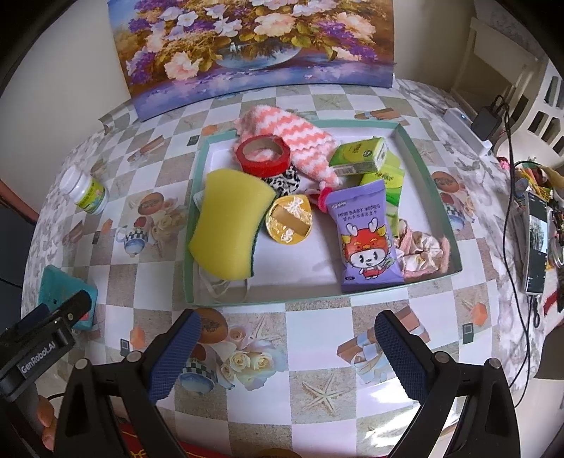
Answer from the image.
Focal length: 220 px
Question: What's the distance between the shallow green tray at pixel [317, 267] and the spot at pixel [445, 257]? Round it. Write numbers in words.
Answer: Fourteen centimetres

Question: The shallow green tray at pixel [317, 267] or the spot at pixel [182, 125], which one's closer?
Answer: The shallow green tray at pixel [317, 267]

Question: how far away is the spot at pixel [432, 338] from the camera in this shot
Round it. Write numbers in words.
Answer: Eighteen centimetres

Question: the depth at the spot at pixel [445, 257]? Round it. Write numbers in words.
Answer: Eighteen centimetres

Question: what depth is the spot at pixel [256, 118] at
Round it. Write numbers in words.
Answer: Twenty-one centimetres

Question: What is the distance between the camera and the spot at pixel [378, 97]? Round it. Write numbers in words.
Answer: Thirty-two centimetres

